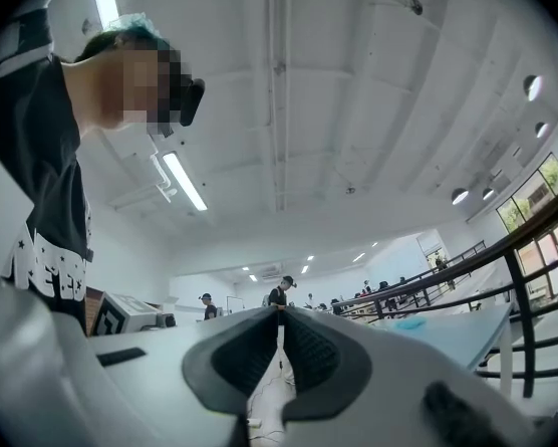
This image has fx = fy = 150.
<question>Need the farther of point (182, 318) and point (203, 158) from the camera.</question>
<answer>point (182, 318)</answer>
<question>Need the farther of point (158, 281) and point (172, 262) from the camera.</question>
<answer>point (172, 262)</answer>
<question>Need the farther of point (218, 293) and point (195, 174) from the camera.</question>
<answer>point (218, 293)</answer>
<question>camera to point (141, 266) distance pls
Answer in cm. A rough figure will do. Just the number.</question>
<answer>263</answer>
